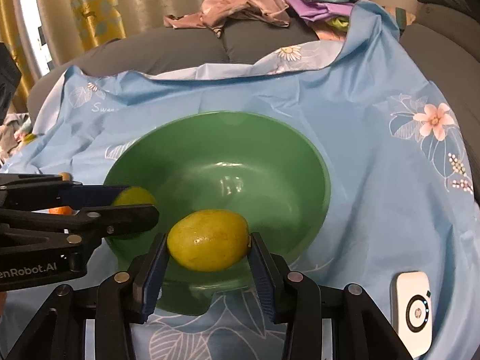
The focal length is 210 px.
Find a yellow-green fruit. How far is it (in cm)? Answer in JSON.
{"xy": [209, 240], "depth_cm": 9.6}
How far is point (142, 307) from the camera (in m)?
0.063
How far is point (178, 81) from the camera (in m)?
0.513
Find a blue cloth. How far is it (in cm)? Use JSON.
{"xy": [369, 87], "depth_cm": 37.3}
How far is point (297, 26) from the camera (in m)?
0.432
